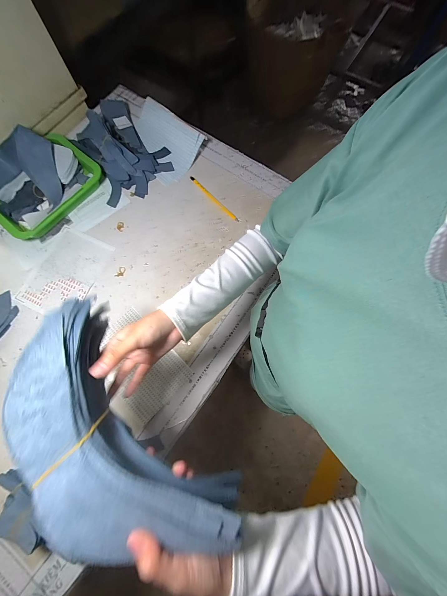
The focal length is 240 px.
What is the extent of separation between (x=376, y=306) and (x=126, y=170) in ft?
2.148

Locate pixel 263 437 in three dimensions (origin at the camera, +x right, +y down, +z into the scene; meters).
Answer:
(0.211, 0.729, 1.249)

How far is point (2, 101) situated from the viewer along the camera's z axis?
1.749ft

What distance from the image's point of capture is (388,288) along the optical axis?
0.169m

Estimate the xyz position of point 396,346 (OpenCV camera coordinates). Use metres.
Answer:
(0.119, 0.033, 0.164)

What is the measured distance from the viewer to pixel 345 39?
1.412m

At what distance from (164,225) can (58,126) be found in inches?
16.13

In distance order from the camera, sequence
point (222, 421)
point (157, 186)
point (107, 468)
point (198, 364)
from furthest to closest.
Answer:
point (222, 421) > point (157, 186) > point (198, 364) > point (107, 468)

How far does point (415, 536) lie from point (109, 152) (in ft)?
2.628

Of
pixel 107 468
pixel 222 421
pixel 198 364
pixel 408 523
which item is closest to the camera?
pixel 408 523

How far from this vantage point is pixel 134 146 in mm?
628

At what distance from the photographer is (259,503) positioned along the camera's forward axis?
1.149m

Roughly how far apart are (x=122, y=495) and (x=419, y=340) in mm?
247

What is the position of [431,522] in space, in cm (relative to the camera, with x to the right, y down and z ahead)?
(13.0, 14.0, 14.9)

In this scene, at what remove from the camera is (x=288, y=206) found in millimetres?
338

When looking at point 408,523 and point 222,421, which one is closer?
point 408,523

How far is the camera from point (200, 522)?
201mm

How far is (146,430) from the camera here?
0.461 metres

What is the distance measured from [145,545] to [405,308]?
26.1 centimetres

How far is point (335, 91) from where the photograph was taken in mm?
1940

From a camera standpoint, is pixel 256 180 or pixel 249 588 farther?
pixel 256 180

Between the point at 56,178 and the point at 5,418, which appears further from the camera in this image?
the point at 56,178

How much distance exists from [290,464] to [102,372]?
1314 mm
